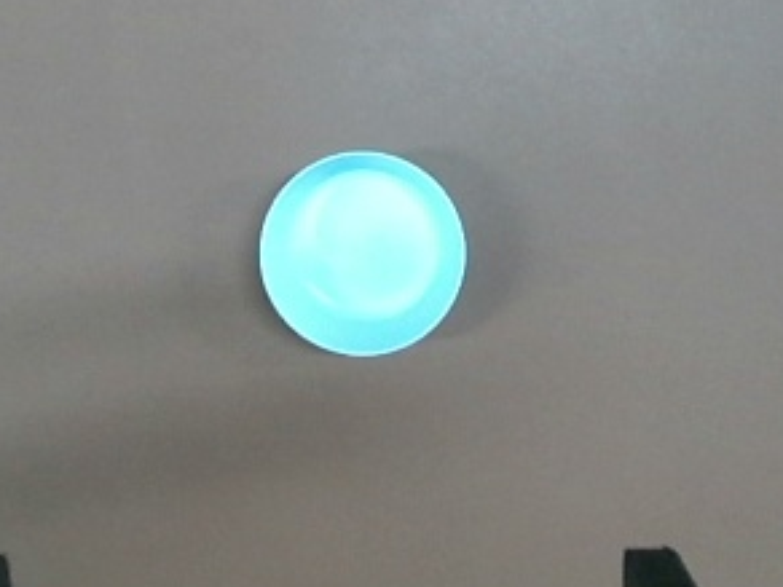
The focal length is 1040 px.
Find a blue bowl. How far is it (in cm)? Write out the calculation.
Pixel: (360, 234)
Edge pixels: (261, 253), (465, 253)
Span in the image = 465 - 261 = 204 px
True span ≈ 12.3 cm
Distance from the camera = focal length · true span / span in the image = 1040 · 12.3 / 204 = 62.7 cm
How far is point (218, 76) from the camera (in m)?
0.642
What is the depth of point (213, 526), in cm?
66.5
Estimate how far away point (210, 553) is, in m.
0.667
